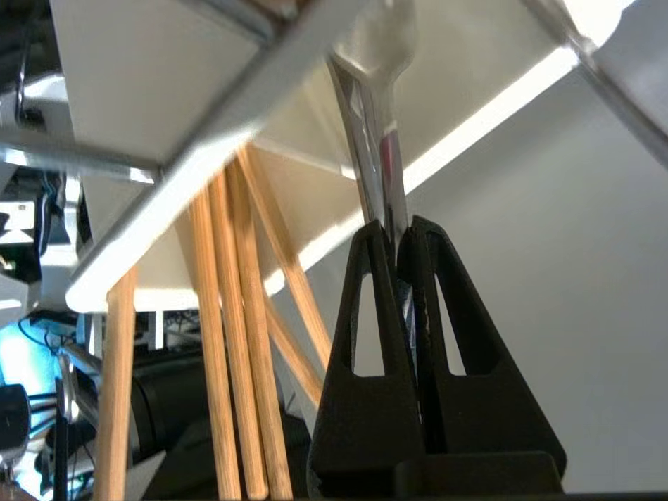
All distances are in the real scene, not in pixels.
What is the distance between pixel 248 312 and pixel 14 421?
319 millimetres

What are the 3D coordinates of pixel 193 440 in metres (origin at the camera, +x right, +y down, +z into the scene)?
(-0.136, 0.184, 0.447)

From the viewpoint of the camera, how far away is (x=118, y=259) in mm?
132

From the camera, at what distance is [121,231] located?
126 mm

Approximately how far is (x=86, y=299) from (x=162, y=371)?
411 mm

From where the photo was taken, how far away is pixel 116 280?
0.461 ft

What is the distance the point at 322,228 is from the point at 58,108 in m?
0.436

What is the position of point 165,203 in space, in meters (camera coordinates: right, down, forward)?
(-0.044, -0.012, 0.121)

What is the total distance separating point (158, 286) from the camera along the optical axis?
6.48 inches

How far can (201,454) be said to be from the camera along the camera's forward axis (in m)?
0.428

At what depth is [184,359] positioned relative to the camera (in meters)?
0.544

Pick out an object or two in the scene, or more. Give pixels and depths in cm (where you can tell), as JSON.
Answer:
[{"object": "slim metal fork", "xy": [382, 157]}, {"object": "wooden chopsticks", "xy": [238, 312], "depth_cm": 16.5}]

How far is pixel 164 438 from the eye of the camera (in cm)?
46.0

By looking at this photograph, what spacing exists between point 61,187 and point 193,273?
0.590 meters

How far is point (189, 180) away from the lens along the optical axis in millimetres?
117
